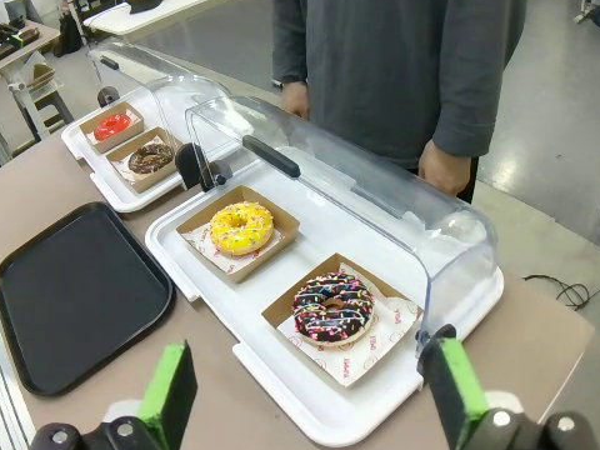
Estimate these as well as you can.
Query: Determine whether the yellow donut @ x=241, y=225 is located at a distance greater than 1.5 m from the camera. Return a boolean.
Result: False
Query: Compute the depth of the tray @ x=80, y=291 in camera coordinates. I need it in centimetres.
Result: 63.7 cm, roughly.
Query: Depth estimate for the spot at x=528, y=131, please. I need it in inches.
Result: 85.0 in, roughly.
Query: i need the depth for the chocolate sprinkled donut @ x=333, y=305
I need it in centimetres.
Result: I'd estimate 50.7 cm.
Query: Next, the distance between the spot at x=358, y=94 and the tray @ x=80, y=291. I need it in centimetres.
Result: Estimated: 53.4 cm.
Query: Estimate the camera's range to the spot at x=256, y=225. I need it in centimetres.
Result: About 62.3 cm.
